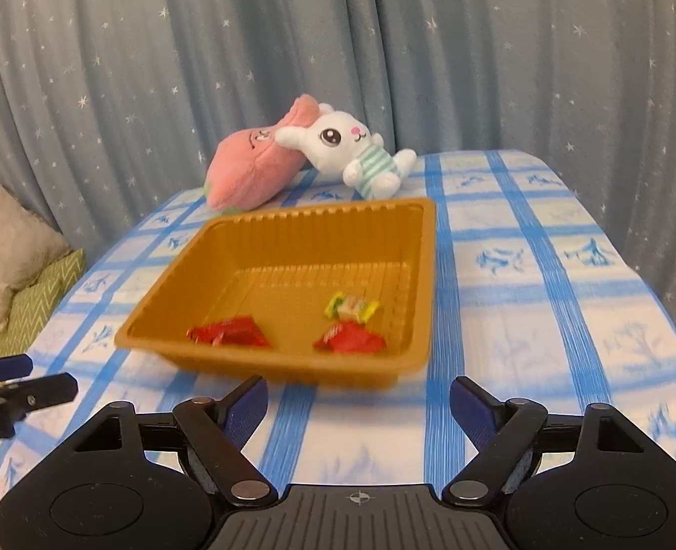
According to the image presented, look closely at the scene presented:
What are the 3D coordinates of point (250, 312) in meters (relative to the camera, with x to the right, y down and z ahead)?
(-0.092, 0.039, 0.381)

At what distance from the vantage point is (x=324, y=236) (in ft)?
1.316

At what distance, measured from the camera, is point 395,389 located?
27.1 centimetres

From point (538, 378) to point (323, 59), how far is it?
625 mm

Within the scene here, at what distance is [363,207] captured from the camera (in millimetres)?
377

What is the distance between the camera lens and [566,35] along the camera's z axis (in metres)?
0.515

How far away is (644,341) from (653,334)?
0.050 ft

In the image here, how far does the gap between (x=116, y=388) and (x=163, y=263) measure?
241 millimetres

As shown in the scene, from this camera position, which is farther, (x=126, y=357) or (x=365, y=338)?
(x=126, y=357)

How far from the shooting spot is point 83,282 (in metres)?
0.544

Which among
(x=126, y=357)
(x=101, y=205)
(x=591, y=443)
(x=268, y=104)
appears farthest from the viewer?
(x=101, y=205)

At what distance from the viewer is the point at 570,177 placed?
687 millimetres

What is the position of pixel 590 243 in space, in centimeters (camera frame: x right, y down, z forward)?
(28.5, -4.0, 35.4)

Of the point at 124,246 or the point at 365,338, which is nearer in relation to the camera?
the point at 365,338

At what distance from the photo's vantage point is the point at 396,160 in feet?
1.712

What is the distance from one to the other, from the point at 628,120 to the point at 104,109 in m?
1.255

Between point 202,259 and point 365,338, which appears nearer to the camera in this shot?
point 365,338

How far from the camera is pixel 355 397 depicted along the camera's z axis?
0.271 metres

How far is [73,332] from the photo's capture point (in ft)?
1.404

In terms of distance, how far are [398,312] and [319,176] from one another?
0.420 metres

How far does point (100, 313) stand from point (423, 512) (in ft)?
1.755

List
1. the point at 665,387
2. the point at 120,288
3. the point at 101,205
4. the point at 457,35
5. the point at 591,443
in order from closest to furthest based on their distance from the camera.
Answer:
the point at 591,443, the point at 665,387, the point at 120,288, the point at 457,35, the point at 101,205

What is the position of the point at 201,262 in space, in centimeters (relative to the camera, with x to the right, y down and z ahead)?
(-15.4, -1.5, 40.2)
